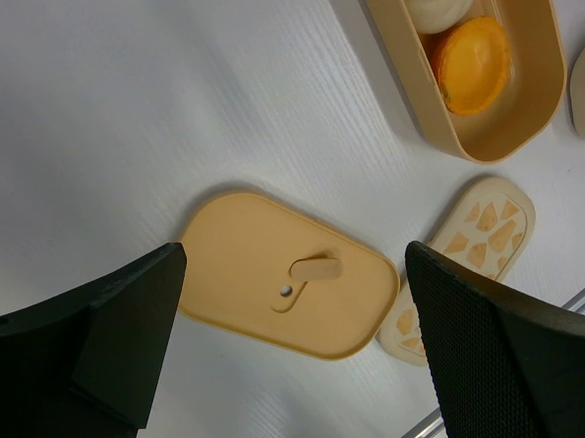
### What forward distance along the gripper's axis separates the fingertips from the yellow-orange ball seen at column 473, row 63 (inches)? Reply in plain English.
The along-axis distance from the fingertips to the yellow-orange ball seen at column 473, row 63 works out to 6.3 in.

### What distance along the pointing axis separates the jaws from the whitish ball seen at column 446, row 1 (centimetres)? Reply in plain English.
In the pointing direction, the distance still to close between the jaws and the whitish ball seen at column 446, row 1 is 16.1 cm.

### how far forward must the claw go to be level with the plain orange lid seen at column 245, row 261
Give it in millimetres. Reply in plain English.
Moving straight along its axis, the tool tip reaches the level of the plain orange lid seen at column 245, row 261 after 62 mm.

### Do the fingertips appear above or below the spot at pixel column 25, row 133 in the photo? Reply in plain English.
In the photo, the fingertips are below the spot at pixel column 25, row 133.

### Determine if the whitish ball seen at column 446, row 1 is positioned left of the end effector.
No

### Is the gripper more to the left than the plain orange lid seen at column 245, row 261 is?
No

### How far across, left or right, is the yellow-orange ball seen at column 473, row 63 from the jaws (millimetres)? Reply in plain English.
The left/right displacement of the yellow-orange ball seen at column 473, row 63 relative to the tool tip is 123 mm to the right.

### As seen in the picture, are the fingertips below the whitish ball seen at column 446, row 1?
Yes.

